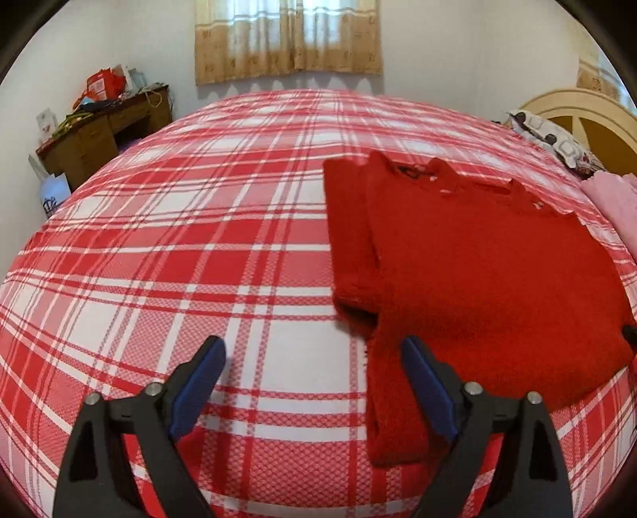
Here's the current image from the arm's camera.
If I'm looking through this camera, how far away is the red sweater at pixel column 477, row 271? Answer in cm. 12.3 centimetres
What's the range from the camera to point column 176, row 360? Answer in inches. 4.6 inches
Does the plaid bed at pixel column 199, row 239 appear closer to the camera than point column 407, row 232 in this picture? no
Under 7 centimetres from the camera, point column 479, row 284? no
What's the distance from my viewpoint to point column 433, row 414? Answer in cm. 7.0 centimetres
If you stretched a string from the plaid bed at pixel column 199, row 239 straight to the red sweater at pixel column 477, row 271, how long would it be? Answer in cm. 20.6 centimetres
